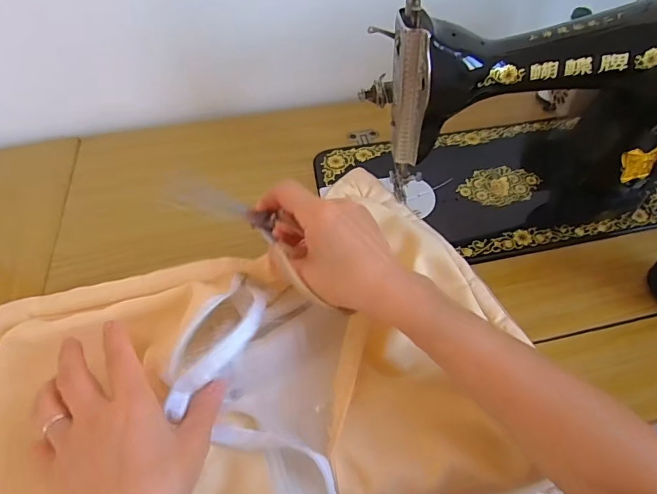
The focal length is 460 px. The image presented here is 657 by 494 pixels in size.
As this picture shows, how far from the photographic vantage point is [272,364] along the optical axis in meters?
0.367

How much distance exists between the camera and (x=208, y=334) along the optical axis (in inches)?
15.13

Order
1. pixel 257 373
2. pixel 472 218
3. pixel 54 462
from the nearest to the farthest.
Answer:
pixel 54 462 < pixel 257 373 < pixel 472 218

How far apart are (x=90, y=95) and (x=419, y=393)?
0.592m

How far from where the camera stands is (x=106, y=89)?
664 mm

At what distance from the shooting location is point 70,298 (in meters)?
0.411

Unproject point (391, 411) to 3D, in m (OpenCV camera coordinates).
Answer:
(0.046, 0.116, 0.330)

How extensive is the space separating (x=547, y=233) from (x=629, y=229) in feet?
0.291

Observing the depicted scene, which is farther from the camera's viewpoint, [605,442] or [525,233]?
[525,233]

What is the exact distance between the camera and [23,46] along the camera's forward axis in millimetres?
612

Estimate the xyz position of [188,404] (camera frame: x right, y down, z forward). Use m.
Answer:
(-0.092, 0.106, 0.333)

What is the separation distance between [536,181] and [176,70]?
512 millimetres

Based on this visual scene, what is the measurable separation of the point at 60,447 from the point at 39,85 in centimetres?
50.7

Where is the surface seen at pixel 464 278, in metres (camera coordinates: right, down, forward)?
(0.120, 0.027, 0.396)

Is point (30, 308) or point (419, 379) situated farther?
point (30, 308)

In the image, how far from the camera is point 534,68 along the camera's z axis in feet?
1.116

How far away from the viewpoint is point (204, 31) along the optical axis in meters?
0.658

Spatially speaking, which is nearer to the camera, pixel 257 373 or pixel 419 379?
pixel 419 379

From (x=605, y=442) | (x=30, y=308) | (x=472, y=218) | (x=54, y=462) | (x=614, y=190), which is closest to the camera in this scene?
(x=605, y=442)

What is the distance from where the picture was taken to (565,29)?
341mm

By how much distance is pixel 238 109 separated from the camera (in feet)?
2.280

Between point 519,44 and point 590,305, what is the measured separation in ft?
0.755

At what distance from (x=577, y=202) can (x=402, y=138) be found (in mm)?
232
